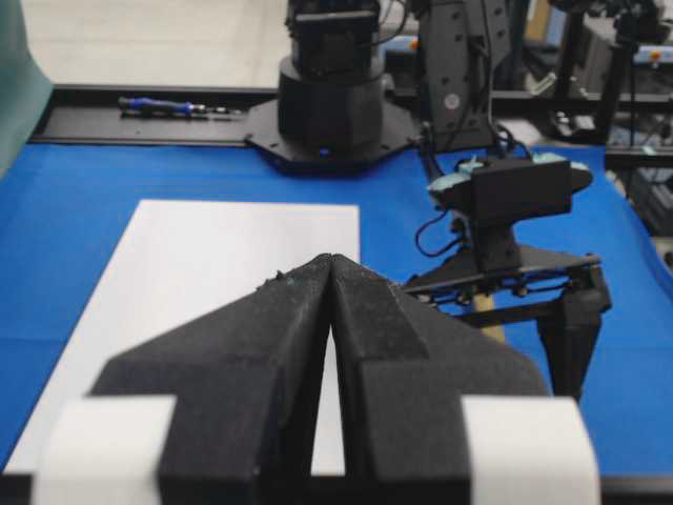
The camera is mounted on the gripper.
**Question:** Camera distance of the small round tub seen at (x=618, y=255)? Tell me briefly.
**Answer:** This photo doesn't show any small round tub.

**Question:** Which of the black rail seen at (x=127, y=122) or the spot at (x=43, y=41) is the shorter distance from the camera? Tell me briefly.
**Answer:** The black rail seen at (x=127, y=122) is closer to the camera.

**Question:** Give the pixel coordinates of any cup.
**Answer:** The camera can't see the cup from here.

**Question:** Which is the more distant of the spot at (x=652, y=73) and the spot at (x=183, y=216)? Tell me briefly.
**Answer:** The spot at (x=652, y=73) is the farther one.

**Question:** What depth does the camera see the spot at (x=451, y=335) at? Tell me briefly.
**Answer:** The depth is 7.4 cm.

